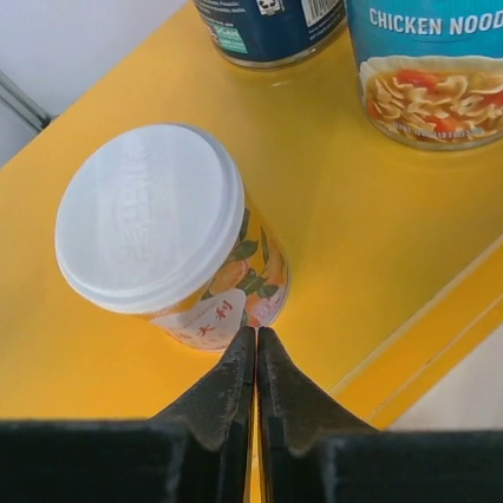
Which is nearest the camera out of the pale lid at (150, 217) and the small can at (265, 34)?
The pale lid.
What's the pale lid at (150, 217)'s width, in cm?
About 6.5 cm.
Between the pale lid at (150, 217) and the small can at (265, 34), how far is it, in cm?
About 13.5 cm.
